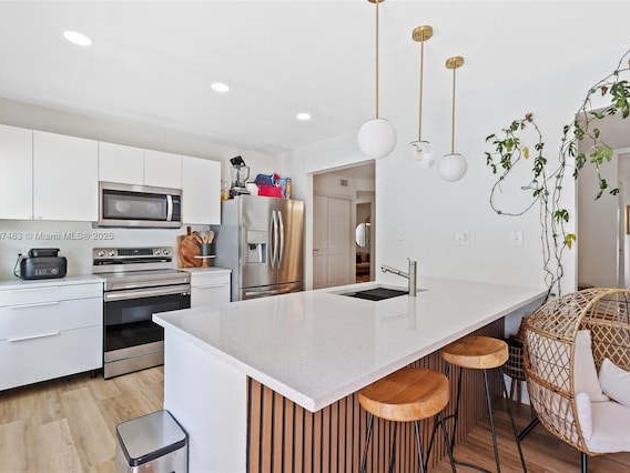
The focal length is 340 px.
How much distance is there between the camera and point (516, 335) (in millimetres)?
2537

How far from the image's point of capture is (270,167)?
4.91m

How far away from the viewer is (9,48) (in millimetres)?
2192

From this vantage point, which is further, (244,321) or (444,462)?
(444,462)

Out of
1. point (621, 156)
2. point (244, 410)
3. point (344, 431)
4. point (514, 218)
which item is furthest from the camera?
point (621, 156)

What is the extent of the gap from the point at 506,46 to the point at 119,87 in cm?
277

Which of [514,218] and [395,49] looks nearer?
[395,49]

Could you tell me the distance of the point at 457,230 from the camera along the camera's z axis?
9.42 ft

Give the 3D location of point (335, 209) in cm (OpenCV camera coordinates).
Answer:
(35, -46, 574)

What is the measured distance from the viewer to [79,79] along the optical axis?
8.55 feet

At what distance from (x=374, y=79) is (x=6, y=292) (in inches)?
124

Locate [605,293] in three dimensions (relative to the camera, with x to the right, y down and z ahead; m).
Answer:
(1.39, 0.27, 1.60)

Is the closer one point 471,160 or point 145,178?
point 471,160

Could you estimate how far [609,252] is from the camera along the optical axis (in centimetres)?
459

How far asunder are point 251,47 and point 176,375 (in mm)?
1891

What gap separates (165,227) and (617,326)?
12.2 feet

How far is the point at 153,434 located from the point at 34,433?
148cm

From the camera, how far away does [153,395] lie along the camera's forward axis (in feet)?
8.91

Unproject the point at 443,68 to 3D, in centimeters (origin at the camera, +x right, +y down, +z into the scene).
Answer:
(89, -117, 236)

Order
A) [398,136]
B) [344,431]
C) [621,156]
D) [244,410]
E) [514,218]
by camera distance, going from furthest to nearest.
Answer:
[621,156], [398,136], [514,218], [344,431], [244,410]

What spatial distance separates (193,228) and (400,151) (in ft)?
8.30

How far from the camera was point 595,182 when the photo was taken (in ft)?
15.1

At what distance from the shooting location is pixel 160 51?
2.20m
